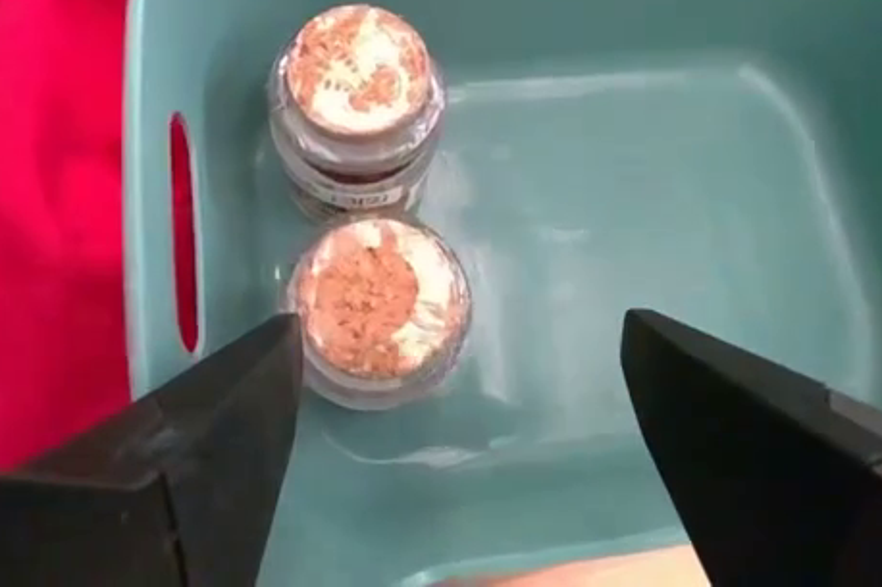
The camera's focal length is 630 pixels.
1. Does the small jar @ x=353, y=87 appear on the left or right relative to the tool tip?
Left.
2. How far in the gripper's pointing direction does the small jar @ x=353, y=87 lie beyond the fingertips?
4.4 centimeters.
